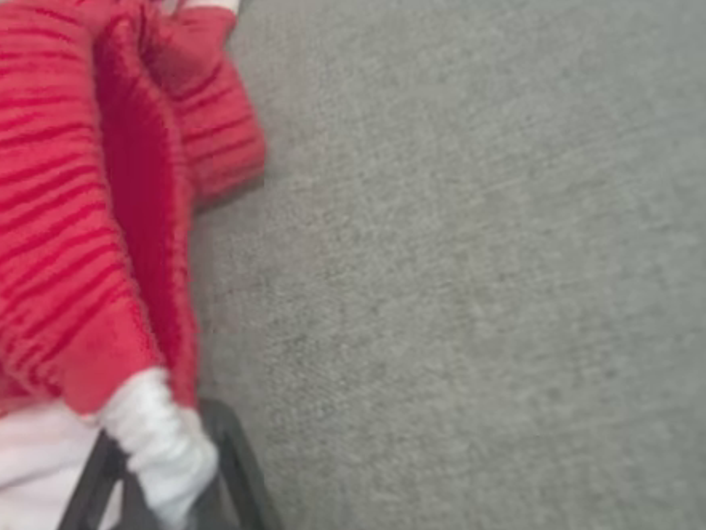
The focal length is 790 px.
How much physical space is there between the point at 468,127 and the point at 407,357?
4.2cm

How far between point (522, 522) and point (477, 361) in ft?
0.07

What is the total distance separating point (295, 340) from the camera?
0.12 meters

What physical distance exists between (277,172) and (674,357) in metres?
0.07

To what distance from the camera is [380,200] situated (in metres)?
0.13

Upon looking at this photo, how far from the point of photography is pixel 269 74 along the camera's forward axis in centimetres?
15.7

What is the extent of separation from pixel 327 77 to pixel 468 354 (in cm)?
6.6

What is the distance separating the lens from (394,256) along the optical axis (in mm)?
121

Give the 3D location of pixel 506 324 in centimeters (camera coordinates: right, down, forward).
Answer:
(1.9, 0.8, 11.0)

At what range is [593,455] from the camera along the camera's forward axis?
97 millimetres

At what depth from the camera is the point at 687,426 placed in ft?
0.32

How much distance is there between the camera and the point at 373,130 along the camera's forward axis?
13.8 cm

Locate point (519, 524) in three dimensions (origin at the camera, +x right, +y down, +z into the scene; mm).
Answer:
(19, 30, 94)

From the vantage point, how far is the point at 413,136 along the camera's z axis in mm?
135

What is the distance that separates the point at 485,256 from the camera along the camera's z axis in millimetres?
117

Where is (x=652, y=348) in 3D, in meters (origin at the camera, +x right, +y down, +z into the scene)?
(0.035, 0.010, 0.103)

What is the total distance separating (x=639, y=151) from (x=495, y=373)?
38 millimetres
